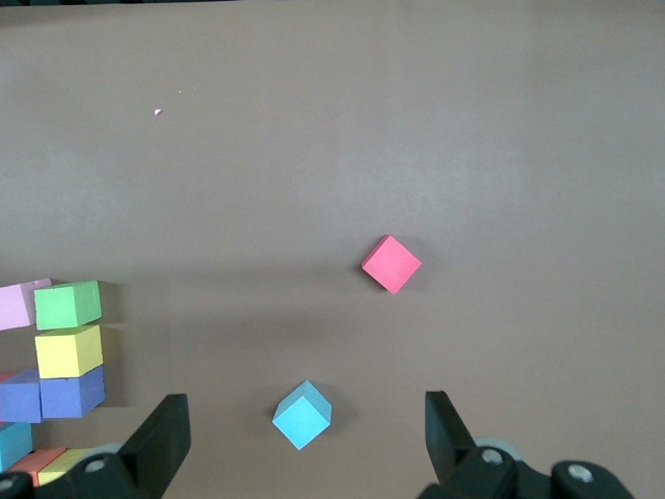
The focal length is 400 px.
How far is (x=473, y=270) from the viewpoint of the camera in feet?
2.004

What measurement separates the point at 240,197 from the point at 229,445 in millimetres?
396

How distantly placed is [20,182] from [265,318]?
439mm

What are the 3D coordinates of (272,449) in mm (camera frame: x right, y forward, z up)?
(-99, 640, -317)

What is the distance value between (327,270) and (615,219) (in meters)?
0.440

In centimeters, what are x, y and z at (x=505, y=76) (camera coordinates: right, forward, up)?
(25.2, 59.0, 25.8)

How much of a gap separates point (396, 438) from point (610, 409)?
1.100 feet

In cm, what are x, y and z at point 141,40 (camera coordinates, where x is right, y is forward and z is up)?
(-29.2, 60.2, 31.9)

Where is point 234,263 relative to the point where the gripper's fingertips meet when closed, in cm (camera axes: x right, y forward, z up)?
(-14.4, 45.8, 4.1)

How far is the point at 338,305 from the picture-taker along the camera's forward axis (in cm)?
62.0

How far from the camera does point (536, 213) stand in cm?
60.2

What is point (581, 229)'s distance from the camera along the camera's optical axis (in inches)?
23.68

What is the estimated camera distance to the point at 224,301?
62.6 cm

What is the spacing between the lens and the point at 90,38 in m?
0.604

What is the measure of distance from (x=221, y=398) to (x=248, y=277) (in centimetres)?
20.0

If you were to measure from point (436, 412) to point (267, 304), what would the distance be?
0.512 meters

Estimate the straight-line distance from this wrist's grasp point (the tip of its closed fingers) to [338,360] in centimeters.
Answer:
47.6

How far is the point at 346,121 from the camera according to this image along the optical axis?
60.2cm

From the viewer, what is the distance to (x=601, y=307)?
608 mm

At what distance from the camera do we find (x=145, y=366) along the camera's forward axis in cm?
63.7

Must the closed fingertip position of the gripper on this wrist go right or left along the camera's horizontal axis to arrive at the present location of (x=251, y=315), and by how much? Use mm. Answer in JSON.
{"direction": "left", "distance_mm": 118}

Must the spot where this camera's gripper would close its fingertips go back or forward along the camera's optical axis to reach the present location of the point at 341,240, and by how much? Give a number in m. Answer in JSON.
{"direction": "forward", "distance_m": 0.450}
